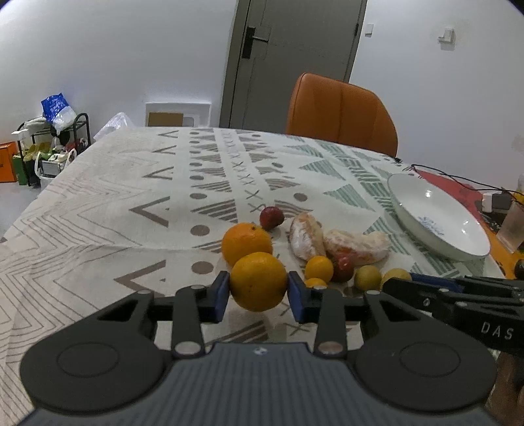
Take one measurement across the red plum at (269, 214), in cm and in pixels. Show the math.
Actual size ≈ 2.3 cm
Endpoints: (264, 208), (277, 226)
Size in pixels = sqrt((277 - 264)^2 + (226 - 208)^2) = 22 px
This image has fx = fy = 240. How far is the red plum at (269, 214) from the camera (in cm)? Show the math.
Depth = focal length * actual size / size in pixels = 240 * 2.3 / 22 = 25.1 cm
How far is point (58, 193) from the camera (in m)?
0.231
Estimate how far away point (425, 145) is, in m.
0.956
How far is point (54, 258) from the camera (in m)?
0.162
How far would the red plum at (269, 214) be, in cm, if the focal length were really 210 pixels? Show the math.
Depth = focal length * actual size / size in pixels = 210 * 2.3 / 22 = 22.0 cm
